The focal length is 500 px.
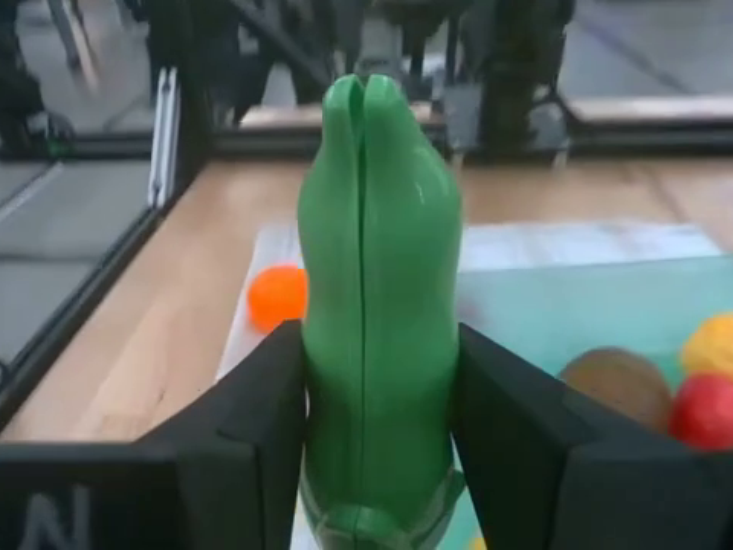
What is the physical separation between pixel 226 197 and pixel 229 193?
0.012 meters

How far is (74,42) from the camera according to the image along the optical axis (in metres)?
3.977

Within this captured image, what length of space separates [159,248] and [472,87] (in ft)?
1.342

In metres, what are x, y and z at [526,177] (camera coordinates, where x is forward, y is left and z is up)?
(0.532, -0.165, 0.101)

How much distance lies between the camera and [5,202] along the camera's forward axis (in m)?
2.340

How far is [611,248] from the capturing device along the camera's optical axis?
42.3cm

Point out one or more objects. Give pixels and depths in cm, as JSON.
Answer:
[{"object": "green vegetable", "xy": [379, 260], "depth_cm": 7.8}]

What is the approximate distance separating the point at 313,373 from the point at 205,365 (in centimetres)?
26.3

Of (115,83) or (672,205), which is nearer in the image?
(672,205)

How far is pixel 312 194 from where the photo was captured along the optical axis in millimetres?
80

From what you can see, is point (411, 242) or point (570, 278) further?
point (570, 278)

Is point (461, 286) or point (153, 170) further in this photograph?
point (153, 170)

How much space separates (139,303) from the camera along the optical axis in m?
0.382

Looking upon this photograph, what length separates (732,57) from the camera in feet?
11.587

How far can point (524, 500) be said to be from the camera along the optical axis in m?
0.071

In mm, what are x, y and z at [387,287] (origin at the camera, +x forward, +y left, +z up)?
(79, -3, -2)

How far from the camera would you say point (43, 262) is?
1.892 meters

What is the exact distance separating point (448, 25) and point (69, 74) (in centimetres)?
421.2
